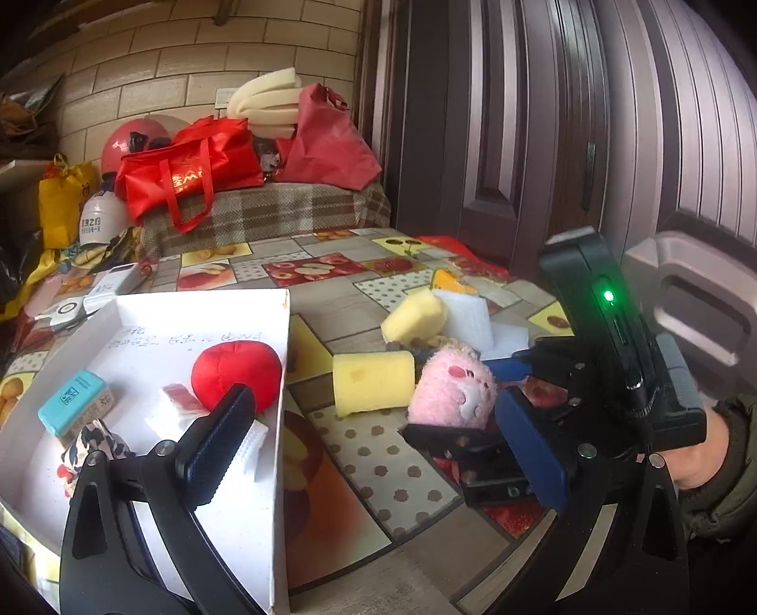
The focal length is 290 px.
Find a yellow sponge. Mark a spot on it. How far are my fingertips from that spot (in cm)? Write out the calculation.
Where the fingertips would meet: at (373, 385), depth ~ 13.1 cm
Yellow sponge: at (369, 381), depth ~ 20.1 cm
Forward = object depth - fingertip depth = 20.1 - 13.1 = 7.0 cm
Right of the fingertips ~ -0.3 cm
Down from the fingertips ~ 1.6 cm
Straight-line distance = sqrt(forward**2 + right**2 + down**2) = sqrt(7.0**2 + (-0.3)**2 + 1.6**2) = 7.2 cm
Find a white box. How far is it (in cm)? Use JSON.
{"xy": [143, 342], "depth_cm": 25.4}
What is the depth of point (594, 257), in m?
0.08
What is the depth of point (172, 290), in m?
0.39
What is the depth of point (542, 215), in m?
0.64
